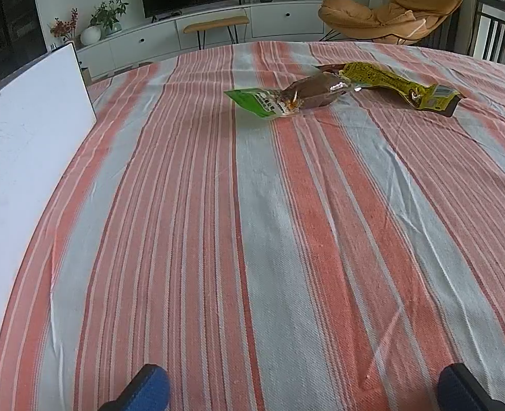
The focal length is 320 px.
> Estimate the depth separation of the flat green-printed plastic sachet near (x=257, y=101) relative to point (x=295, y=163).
approx. 4.0 cm
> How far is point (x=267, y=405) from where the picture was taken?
approx. 9.3 cm
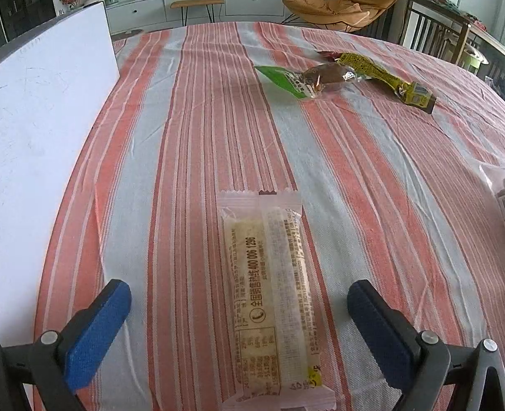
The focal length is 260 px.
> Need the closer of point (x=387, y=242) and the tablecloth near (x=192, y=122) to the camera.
point (x=387, y=242)
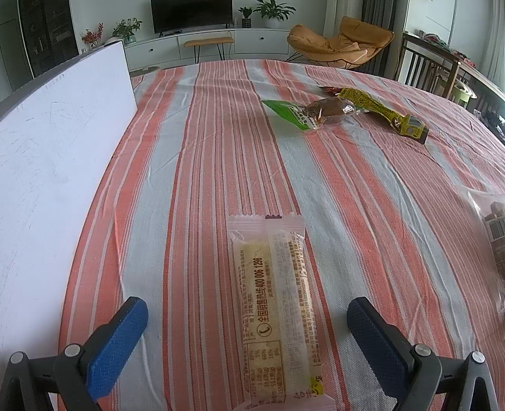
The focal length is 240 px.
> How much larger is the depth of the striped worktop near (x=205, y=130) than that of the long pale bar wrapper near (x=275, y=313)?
approx. 11.4 cm
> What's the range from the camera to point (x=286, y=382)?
approx. 7.6 cm
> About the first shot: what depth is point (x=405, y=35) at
approx. 140.6 cm
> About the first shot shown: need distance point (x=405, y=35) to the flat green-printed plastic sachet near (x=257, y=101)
approx. 166.5 cm
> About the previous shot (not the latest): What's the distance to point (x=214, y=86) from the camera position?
approx. 21.0 cm
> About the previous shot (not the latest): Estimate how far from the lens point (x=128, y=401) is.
approx. 7.7 cm
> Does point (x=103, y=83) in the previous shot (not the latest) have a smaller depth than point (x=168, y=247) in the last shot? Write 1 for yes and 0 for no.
0
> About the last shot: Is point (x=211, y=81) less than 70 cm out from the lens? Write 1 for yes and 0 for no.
1
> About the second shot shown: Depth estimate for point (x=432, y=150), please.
approx. 17.9 cm
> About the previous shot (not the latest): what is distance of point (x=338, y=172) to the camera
approx. 15.0 cm
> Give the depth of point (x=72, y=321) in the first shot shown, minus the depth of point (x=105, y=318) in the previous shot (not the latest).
5.4 cm
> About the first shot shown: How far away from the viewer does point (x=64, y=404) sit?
approx. 10.2 cm
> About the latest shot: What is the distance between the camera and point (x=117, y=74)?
approx. 18.7 cm
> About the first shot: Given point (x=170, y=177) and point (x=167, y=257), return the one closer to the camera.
point (x=167, y=257)
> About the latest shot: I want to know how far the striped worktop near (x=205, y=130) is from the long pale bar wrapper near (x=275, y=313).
approx. 17.1 cm
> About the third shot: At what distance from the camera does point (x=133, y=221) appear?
approx. 14.3 cm
